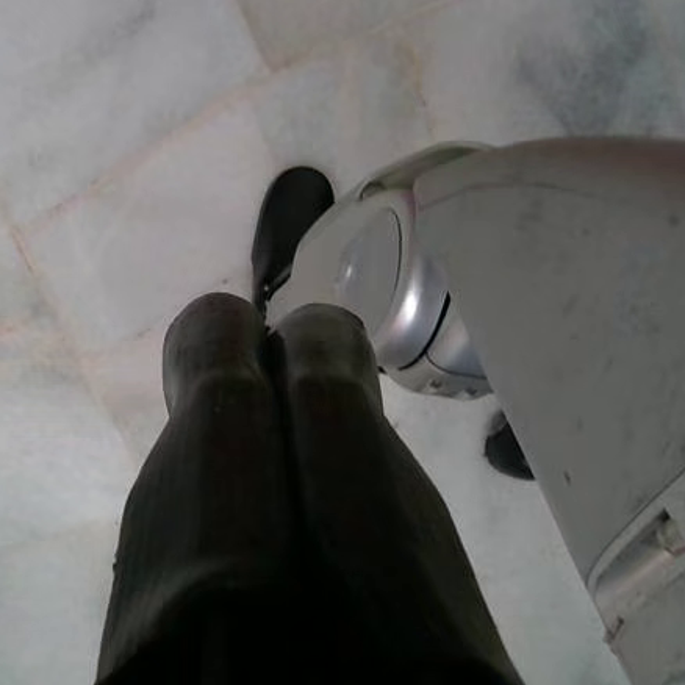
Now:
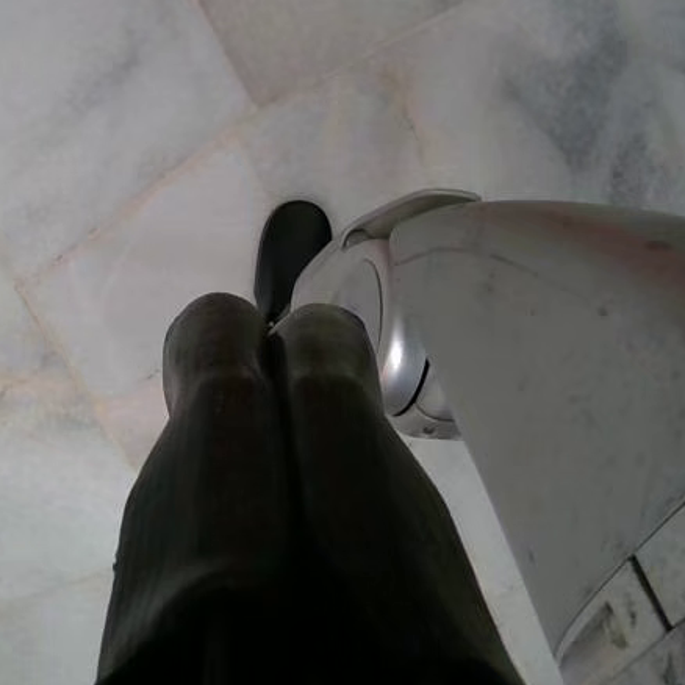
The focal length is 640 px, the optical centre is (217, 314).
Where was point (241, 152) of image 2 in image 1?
[250, 114]
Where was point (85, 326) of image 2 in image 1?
[78, 278]
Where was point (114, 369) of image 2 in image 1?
[105, 324]
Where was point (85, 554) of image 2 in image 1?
[60, 509]
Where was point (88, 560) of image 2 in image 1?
[63, 515]
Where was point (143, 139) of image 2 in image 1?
[151, 93]
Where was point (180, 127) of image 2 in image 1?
[190, 83]
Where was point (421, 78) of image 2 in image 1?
[437, 54]
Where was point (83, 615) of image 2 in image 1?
[54, 570]
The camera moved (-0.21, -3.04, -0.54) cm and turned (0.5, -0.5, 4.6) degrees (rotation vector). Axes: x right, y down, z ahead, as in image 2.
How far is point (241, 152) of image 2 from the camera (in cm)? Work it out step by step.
In image 1: (250, 114)
Lens distortion: small
With the camera's turn undone = (250, 114) rotated by (-0.5, 0.5, -4.6) degrees = (240, 118)
Shift in y = 118 − 152 = -34 px
Pixels from centre = 118 − 314 = -196 px
Depth = (focal length × move down − pixels from centre × move ahead) / shift = (640 × (-3.04) − (-196) × (-0.54)) / (-34) = (-1945.6 − 105.84) / (-34) = -2051.44 / (-34) = 60.3 cm
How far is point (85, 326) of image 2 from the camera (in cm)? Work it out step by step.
In image 1: (78, 278)
Lens distortion: small
With the camera's turn undone = (78, 278) rotated by (-0.5, 0.5, -4.6) degrees = (82, 295)
Shift in y = 295 − 326 = -31 px
Pixels from centre = 295 − 314 = -19 px
Depth = (focal length × move down − pixels from centre × move ahead) / shift = (640 × (-3.04) − (-19) × (-0.54)) / (-31) = (-1945.6 − 10.26) / (-31) = -1955.86 / (-31) = 63.1 cm
